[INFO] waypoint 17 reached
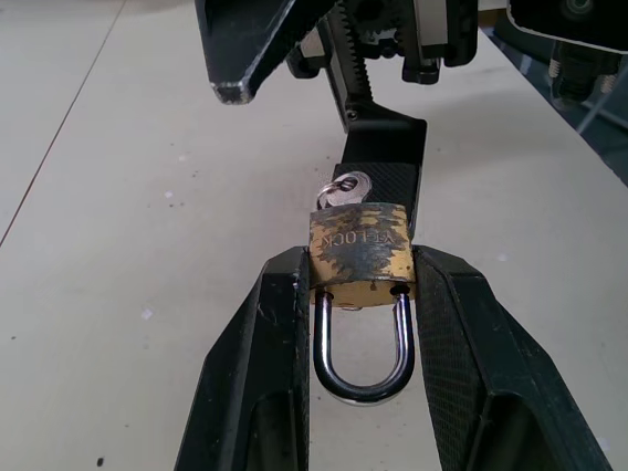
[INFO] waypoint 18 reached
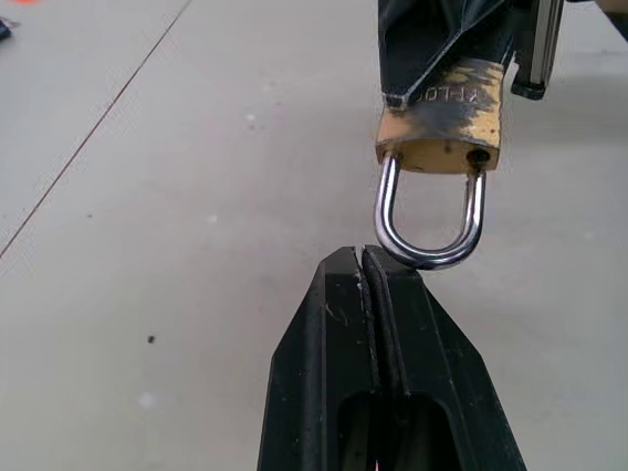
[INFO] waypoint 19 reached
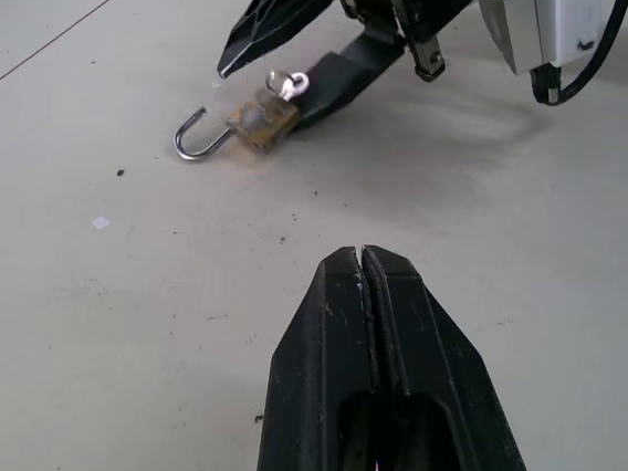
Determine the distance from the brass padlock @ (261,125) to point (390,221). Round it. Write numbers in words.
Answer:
Three inches.
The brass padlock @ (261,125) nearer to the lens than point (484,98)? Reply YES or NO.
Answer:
YES.
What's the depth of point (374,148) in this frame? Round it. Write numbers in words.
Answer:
Seven inches.
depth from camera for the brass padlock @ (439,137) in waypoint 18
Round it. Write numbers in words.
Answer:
Three inches.
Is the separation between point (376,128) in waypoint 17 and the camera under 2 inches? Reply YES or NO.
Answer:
NO.
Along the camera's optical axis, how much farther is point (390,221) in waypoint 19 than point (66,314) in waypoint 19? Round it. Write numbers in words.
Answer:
One inch.
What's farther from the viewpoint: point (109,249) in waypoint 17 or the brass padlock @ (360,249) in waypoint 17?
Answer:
Point (109,249) in waypoint 17.
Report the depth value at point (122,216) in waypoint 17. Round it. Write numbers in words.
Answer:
Ten inches.
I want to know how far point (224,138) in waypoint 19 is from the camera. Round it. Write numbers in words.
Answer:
Seven inches.
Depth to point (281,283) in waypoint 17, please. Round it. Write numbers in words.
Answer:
Three inches.
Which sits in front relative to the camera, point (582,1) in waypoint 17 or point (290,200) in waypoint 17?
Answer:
Point (582,1) in waypoint 17.
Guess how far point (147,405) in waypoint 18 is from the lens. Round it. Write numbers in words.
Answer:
Six inches.
